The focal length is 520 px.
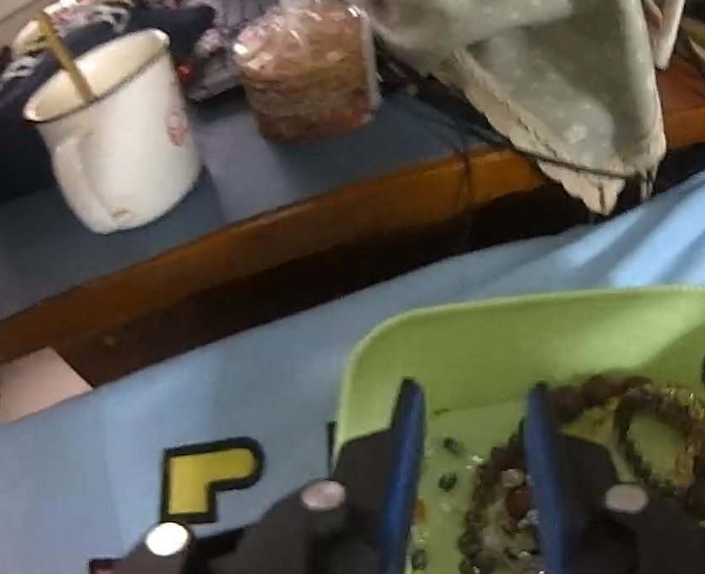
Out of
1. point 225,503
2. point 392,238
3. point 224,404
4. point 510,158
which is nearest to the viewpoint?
point 225,503

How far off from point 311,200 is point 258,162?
0.178 ft

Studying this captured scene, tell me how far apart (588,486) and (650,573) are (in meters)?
0.025

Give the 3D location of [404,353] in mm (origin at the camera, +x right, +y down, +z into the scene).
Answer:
(20, 27, 205)

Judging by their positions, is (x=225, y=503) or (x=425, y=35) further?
(x=425, y=35)

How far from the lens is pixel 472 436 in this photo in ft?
0.692

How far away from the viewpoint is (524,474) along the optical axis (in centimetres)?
18.2

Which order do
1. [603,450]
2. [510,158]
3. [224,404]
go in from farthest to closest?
[510,158]
[224,404]
[603,450]

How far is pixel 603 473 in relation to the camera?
8.0 centimetres

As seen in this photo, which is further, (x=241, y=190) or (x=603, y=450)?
(x=241, y=190)

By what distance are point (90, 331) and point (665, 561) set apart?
1.015 feet

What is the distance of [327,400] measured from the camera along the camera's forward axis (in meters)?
0.244

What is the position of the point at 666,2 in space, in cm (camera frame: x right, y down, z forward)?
(20.9, -20.4, 27.2)

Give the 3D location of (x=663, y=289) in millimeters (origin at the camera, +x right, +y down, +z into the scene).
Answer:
(124, 1, 181)

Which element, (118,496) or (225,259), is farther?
(225,259)

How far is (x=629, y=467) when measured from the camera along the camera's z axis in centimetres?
17.8

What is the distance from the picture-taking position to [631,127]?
0.240m

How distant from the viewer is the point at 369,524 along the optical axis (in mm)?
78

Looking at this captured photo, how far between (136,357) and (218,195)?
4.44 inches

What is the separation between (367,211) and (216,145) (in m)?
0.120

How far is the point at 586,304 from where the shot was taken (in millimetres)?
190

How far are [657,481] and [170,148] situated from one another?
0.290 meters

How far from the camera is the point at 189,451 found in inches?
9.35
